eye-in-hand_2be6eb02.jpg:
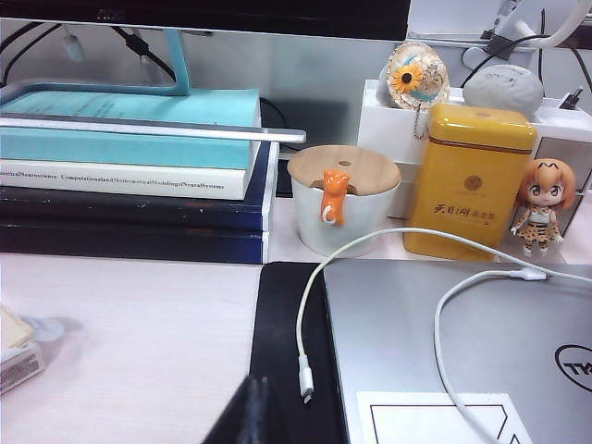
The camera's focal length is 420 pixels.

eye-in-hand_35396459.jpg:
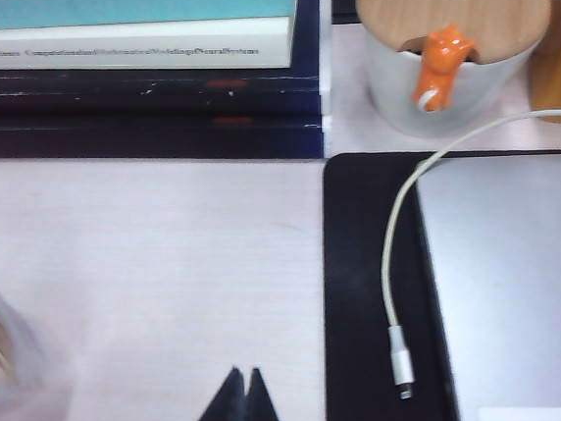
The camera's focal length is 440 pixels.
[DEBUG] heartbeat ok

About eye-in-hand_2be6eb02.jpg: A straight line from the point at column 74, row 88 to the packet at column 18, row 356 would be 33 cm long.
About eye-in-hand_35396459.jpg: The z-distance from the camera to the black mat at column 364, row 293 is 24 cm.
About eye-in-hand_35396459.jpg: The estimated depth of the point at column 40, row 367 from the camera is 24 cm.
